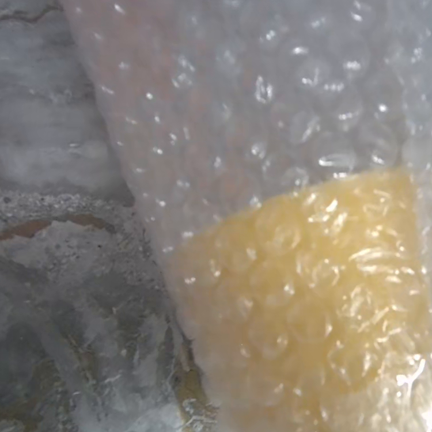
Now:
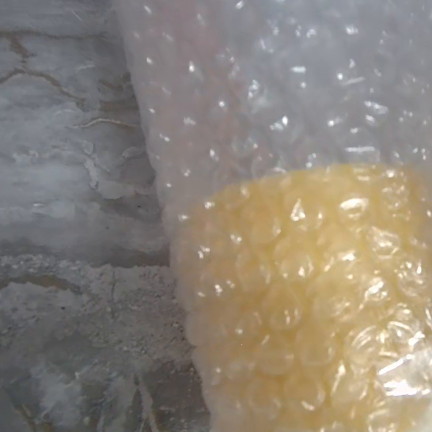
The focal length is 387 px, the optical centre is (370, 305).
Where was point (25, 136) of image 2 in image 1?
[59, 75]
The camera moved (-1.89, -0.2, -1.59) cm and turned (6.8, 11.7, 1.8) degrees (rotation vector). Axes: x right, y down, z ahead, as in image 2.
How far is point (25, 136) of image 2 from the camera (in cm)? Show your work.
Match in image 1: (59, 75)
Lens distortion: small, but non-square pixels can throw off triangulation
Depth by eye: about 13.9 cm
